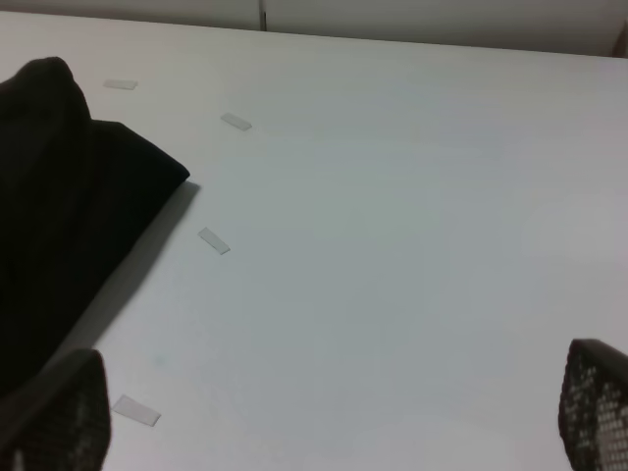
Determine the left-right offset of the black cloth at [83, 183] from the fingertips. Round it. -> Left 0.15 metres
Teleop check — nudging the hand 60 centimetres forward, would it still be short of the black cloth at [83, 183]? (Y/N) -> N
